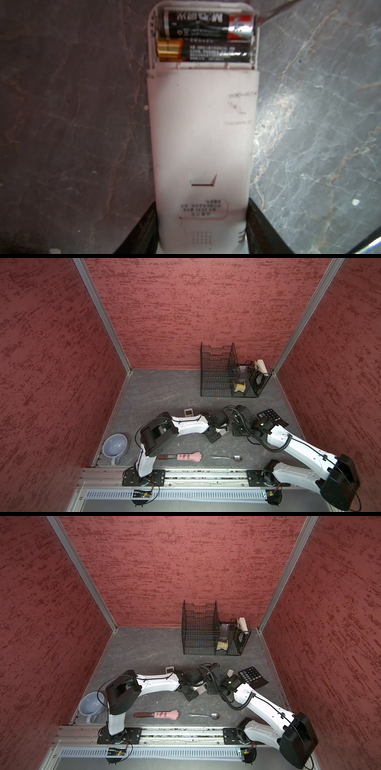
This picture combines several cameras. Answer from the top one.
Prompt: Along the gripper's pointing direction, how far is the fingertip plane from the batteries at 198,24?
Response: 1.7 cm

Prompt: Gripper frame: the batteries at 198,24's up/down offset from the tool axis?
Response: up by 9.7 cm

